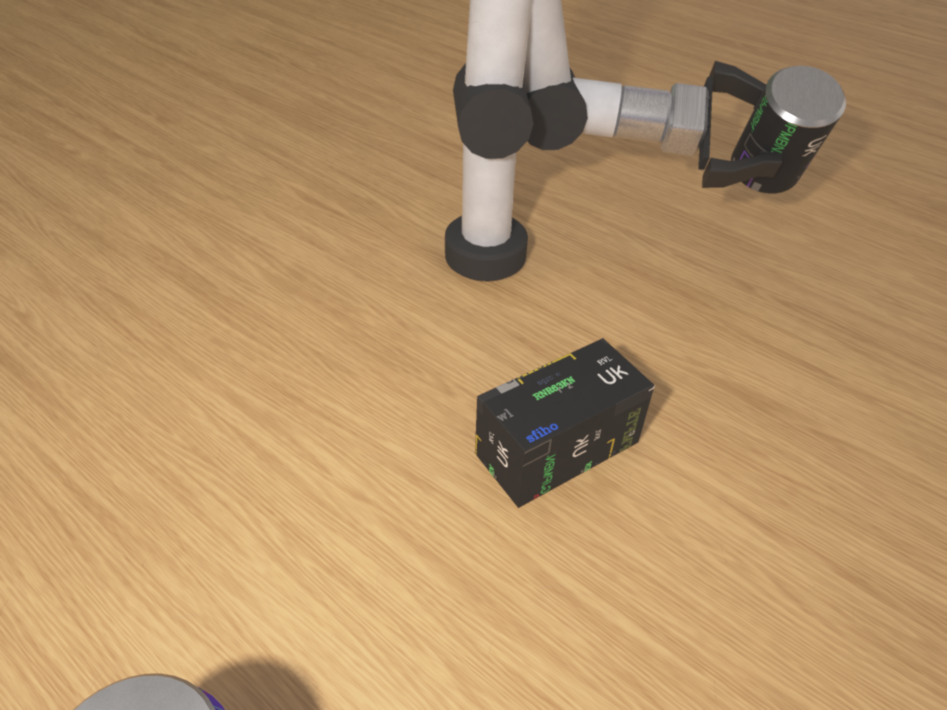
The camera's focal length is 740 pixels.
[request] How far away does the box at pixel (560, 420) sit from the point where this was shot in centimeters? No need to be exact.
[reply] 55
[request] Estimate depth: the can at pixel (791, 124). Use centimeters. No need to be exact.
[reply] 68
[request] the depth at point (273, 225) in centimeters? No need to be exact.
[reply] 85
[request] I'm trying to tell which is farther from the camera, point (769, 513) or point (496, 184).
[reply] point (496, 184)
[request] What's the depth of point (775, 158) in this frame in centimeters? No need to be exact.
[reply] 71
[request] Camera-to-point (758, 134) range in centimeters? No need to be exact.
[reply] 71
